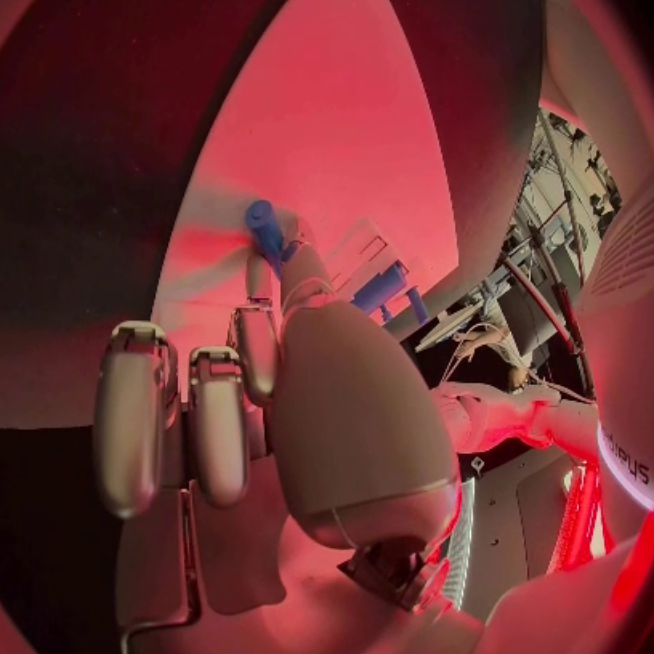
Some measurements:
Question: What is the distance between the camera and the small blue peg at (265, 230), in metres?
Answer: 0.099 m

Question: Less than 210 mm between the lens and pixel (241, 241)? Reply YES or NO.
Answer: YES

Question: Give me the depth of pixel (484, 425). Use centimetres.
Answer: 34.6 cm

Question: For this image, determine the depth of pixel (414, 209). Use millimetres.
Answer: 163 mm

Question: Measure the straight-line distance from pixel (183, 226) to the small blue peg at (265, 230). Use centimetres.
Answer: 4.1 cm

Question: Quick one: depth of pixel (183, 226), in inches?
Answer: 3.4 in

